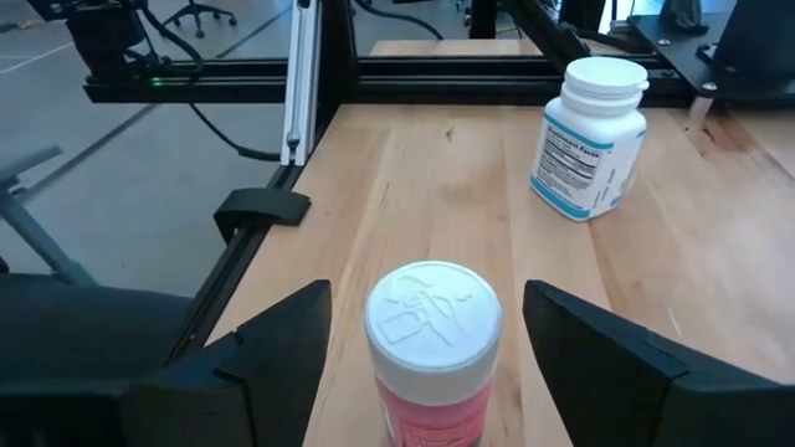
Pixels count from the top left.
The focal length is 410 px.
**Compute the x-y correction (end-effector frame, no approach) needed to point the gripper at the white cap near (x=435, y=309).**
Translate 0.1 cm to the right and 0.5 cm down.

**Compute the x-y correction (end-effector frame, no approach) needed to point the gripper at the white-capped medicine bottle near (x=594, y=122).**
Translate 9.3 cm to the right and 3.3 cm up.

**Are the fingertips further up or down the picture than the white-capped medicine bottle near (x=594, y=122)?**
The fingertips are further down in the picture.

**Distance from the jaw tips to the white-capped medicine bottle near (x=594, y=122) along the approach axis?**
Estimated 11.9 cm.

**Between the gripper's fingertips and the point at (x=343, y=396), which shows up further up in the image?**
The gripper's fingertips are further up in the image.

